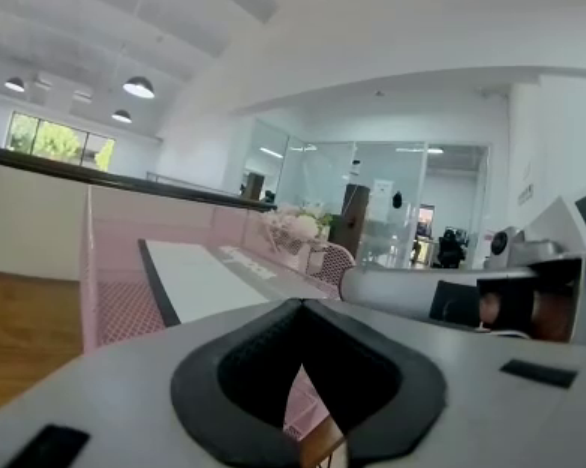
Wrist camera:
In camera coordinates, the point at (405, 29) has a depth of 122 centimetres.
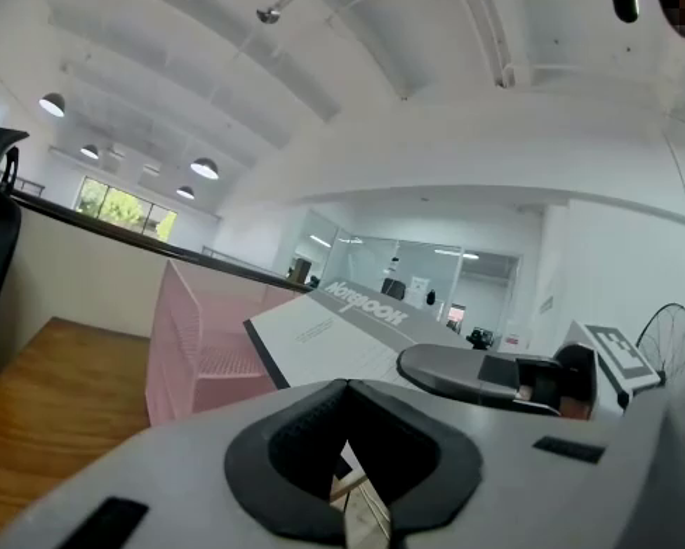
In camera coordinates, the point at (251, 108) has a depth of 292 centimetres.
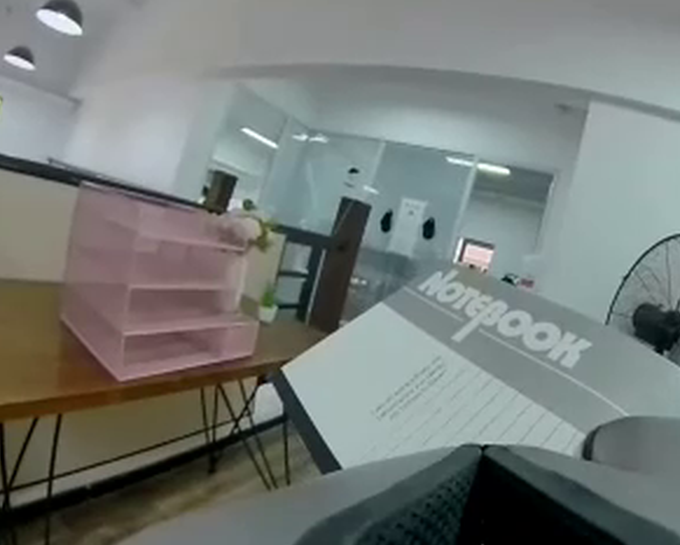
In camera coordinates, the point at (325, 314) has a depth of 235 centimetres.
